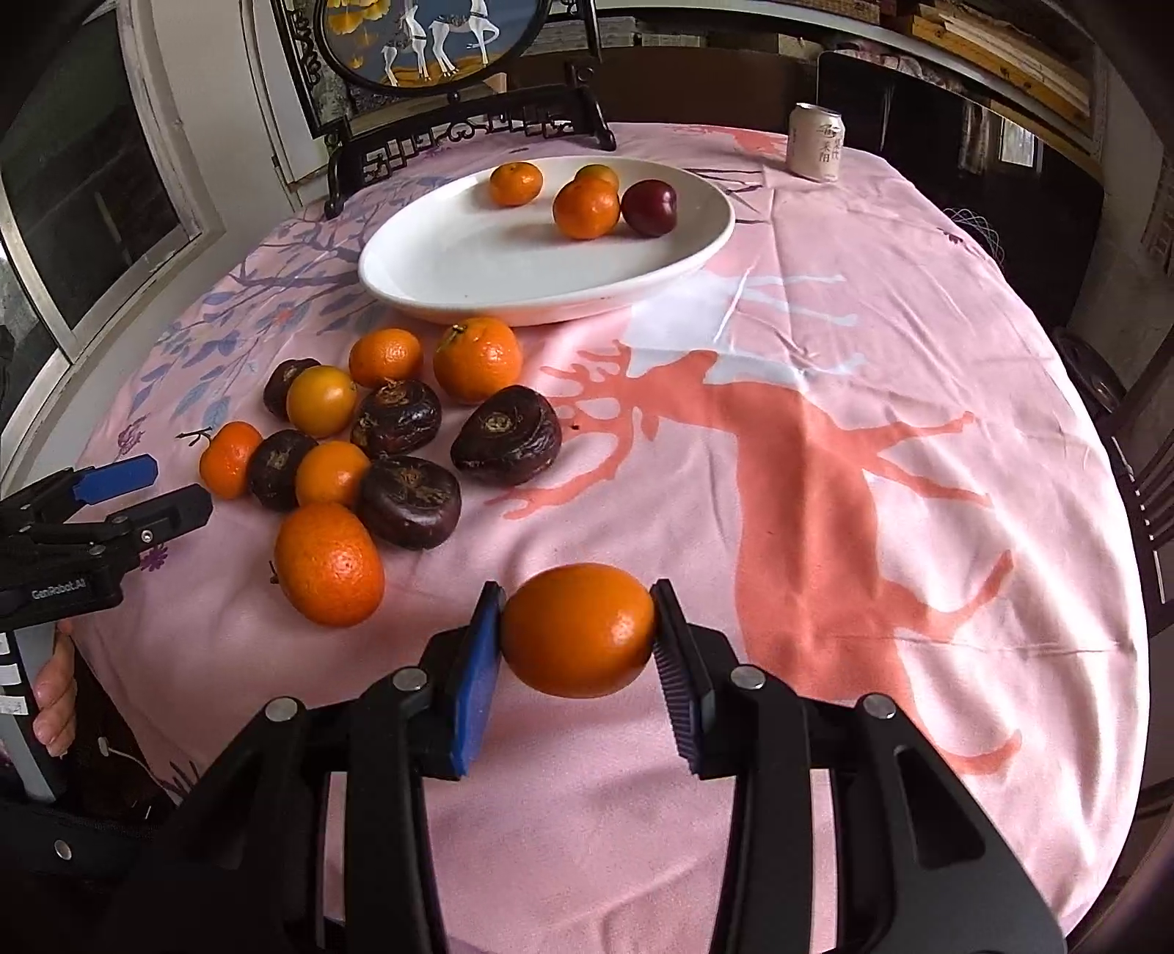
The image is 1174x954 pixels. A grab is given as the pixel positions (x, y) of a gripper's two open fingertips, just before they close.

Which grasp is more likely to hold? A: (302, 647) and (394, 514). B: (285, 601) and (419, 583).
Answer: B

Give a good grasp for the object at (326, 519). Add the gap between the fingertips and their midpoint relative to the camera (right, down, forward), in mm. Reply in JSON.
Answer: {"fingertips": [[273, 580], [442, 576]], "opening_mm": 78, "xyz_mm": [-84, 36, 144]}

